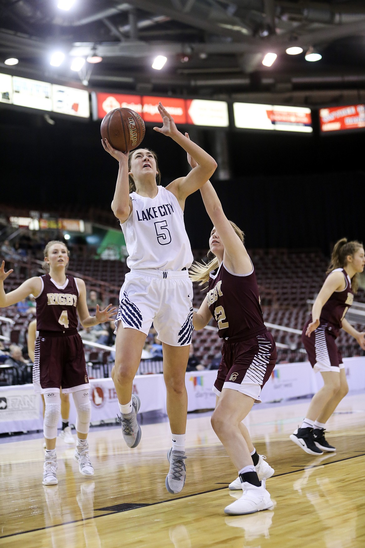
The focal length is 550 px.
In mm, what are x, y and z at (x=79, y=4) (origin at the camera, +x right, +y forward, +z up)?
(-2652, 14086, 6954)

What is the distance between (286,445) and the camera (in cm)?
536

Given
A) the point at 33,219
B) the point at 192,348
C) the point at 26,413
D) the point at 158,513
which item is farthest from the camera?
the point at 33,219

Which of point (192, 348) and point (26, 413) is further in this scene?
point (192, 348)

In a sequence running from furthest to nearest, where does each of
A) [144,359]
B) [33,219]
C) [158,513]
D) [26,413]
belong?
[33,219] > [144,359] > [26,413] > [158,513]

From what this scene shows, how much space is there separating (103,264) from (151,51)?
673 cm

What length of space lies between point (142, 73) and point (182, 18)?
468cm

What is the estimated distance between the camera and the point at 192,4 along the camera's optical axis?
43.2 feet

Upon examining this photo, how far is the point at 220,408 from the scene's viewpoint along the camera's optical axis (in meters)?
3.10

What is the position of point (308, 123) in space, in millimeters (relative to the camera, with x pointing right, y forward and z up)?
(4560, 19828, 5450)

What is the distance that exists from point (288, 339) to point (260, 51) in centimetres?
807

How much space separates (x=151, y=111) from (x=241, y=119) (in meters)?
3.29

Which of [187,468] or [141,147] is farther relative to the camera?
[141,147]

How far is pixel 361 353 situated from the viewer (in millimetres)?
15430

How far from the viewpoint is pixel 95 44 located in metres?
15.3

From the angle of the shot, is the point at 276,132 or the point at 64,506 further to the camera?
the point at 276,132

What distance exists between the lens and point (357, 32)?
588 inches

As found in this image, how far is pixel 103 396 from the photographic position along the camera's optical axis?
8.32 m

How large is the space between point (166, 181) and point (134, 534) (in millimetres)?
20009

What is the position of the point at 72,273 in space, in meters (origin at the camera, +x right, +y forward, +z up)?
(-3.19, 15.83, 0.03)

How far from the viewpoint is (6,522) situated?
2.99 meters

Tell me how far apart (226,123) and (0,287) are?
50.5ft

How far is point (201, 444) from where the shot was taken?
5.86 m
